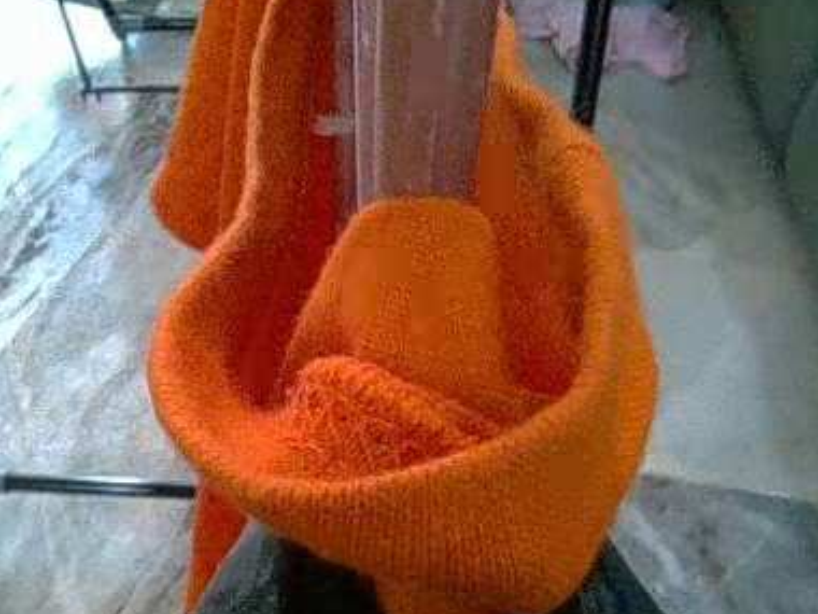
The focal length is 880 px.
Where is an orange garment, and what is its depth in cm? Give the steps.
Pixel: (420, 388)
Edges: (159, 415), (648, 422)
Apparent span = √((648 - 159)² + (422 - 415)²) = 489 px
Physical span ≈ 3.7 cm
Distance from the camera = focal length × physical span / apparent span = 880 × 3.7 / 489 = 6.7 cm
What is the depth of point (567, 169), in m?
0.068
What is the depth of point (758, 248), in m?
1.014
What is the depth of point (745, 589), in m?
0.819
